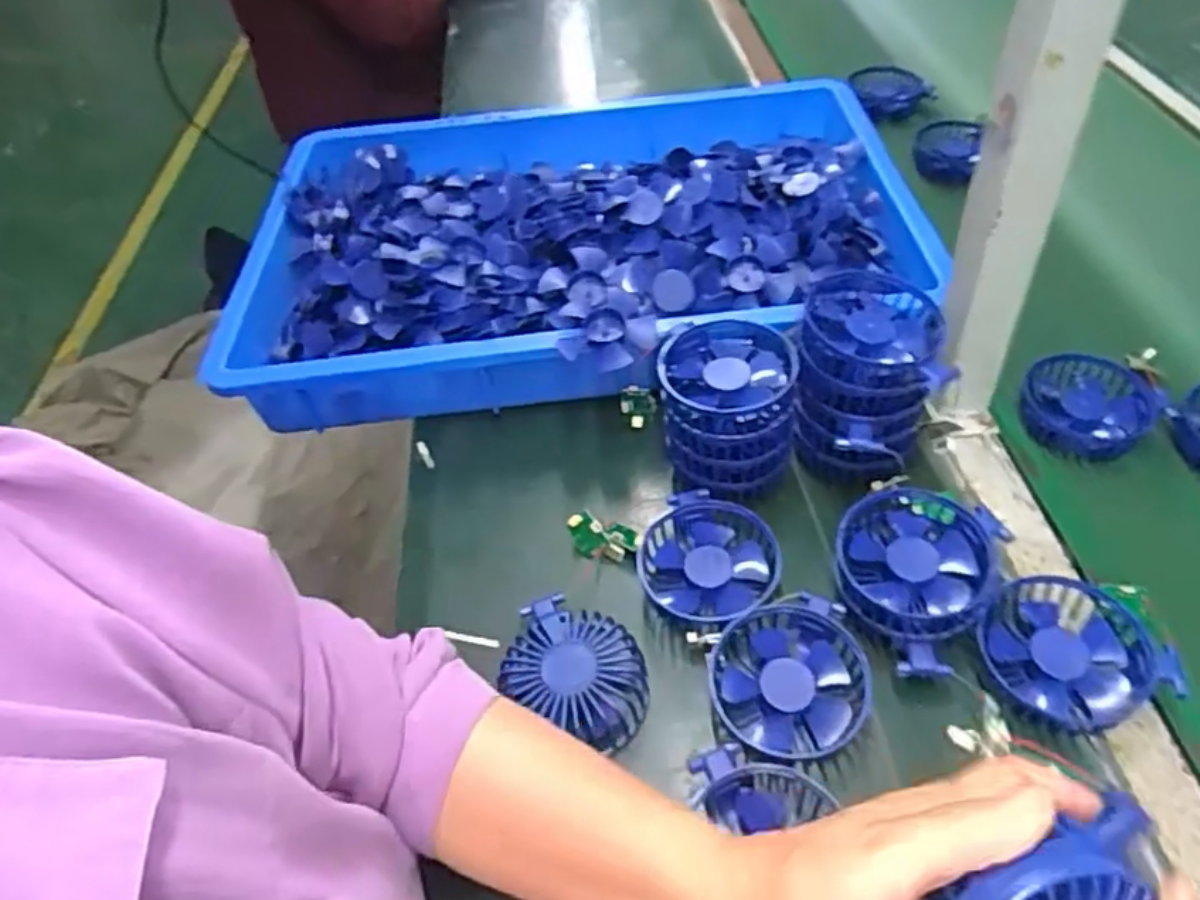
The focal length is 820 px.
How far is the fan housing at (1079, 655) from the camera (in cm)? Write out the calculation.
Edges: (977, 655), (1175, 655)
True span ≈ 11.5 cm
Apparent span = 1175 - 977 = 198 px
Distance = focal length × true span / apparent span = 820 × 11.5 / 198 = 47.6 cm
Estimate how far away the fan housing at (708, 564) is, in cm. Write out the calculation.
Edges: (636, 563), (780, 563)
True span ≈ 9.4 cm
Apparent span = 780 - 636 = 144 px
Distance = focal length × true span / apparent span = 820 × 9.4 / 144 = 53.5 cm
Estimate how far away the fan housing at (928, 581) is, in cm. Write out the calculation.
Edges: (911, 484), (911, 678)
True span ≈ 11.9 cm
Apparent span = 678 - 484 = 194 px
Distance = focal length × true span / apparent span = 820 × 11.9 / 194 = 50.3 cm
